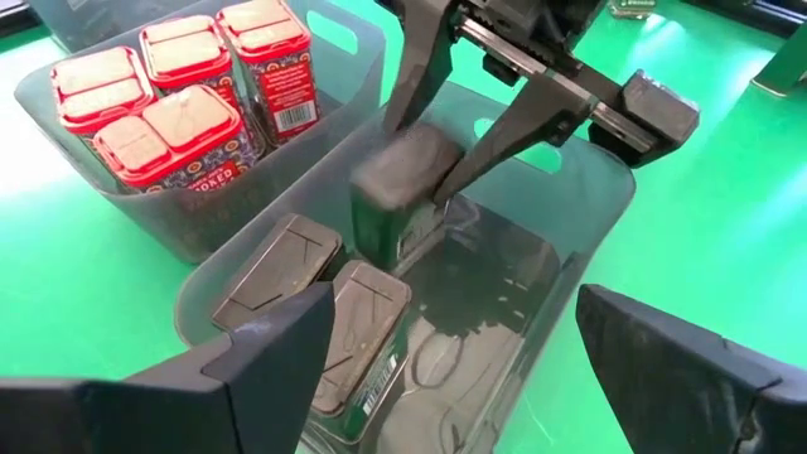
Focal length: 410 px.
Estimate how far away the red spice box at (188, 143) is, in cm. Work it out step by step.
Actual size ~ 6.5 cm
Edge pixels: (119, 177), (241, 118)
Size in pixels = sqrt((241 - 119)**2 + (177 - 118)**2) = 136 px
Distance = focal length * actual size / size in pixels = 410 * 6.5 / 136 = 19.6 cm
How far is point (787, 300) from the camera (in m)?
0.255
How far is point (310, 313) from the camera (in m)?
0.089
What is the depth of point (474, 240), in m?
0.268
